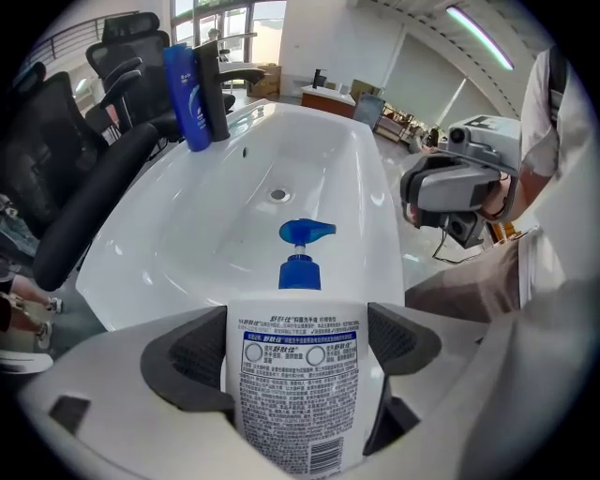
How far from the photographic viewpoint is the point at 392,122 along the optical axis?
8.027 ft

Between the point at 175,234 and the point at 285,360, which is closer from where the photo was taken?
the point at 285,360

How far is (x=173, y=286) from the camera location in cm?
12.2

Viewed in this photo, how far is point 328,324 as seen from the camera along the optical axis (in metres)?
0.064

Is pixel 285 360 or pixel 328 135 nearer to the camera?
pixel 285 360

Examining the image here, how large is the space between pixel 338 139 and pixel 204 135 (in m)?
0.387

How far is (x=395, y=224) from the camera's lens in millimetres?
174

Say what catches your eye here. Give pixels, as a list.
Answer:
- bottle (300, 381)

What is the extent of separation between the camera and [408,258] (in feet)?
4.176

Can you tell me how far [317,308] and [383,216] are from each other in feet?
0.579

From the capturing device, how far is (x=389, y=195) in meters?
0.204

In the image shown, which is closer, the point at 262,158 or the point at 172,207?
the point at 172,207

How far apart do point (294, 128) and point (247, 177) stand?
0.266 metres

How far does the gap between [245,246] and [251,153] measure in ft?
0.732

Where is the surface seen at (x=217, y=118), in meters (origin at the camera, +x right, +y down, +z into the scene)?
(-0.160, -0.237, 0.207)

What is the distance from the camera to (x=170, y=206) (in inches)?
6.26

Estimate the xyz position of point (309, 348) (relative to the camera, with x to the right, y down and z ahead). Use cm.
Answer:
(0.5, 5.3, 5.7)

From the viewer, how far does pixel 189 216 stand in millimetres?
179
